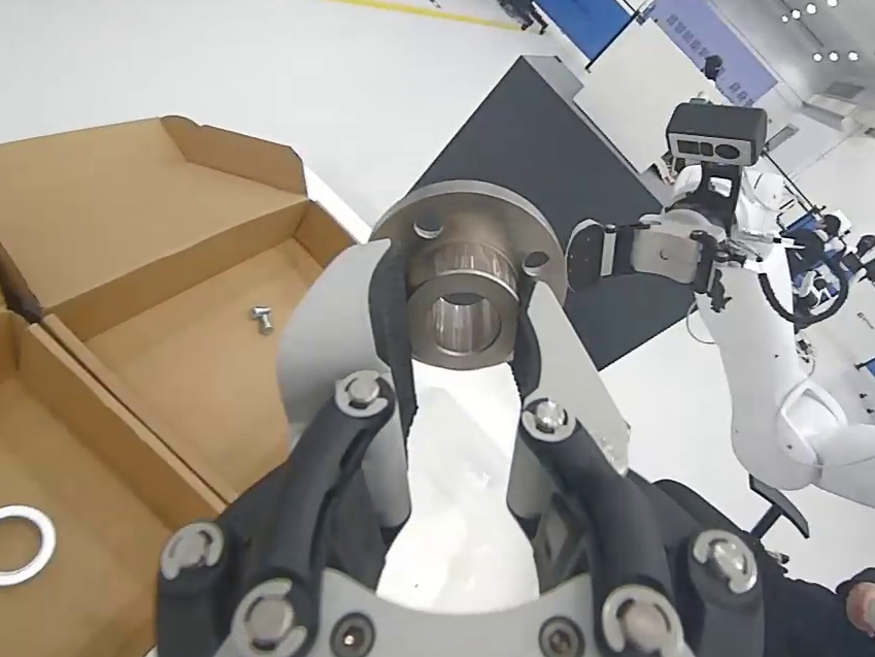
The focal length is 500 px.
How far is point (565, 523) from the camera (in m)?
0.083
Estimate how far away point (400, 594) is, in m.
0.448
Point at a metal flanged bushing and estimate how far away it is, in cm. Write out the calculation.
Pixel: (470, 244)
Opposite edges: (407, 293), (558, 242)
Apparent size = sqrt((558 - 407)^2 + (293 - 242)^2) = 159 px
True size: about 4.4 cm
Depth = focal length * true size / apparent size = 500 * 4.4 / 159 = 13.8 cm
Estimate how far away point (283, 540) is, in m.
0.067
